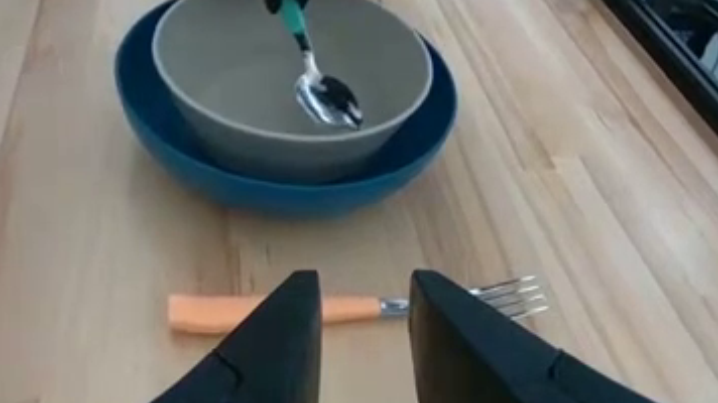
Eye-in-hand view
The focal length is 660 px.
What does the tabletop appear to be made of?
It appears to be made of light-coloured wood.
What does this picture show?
A robot gripper's dark jaws are over a fork with an orange handle on a wooden surface, with a spoon held above a grey bowl nested in a blue one behind it.
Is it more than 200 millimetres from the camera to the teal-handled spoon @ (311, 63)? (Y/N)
Y
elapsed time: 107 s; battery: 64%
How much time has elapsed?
107 seconds
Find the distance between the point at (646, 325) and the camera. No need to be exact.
~386 millimetres
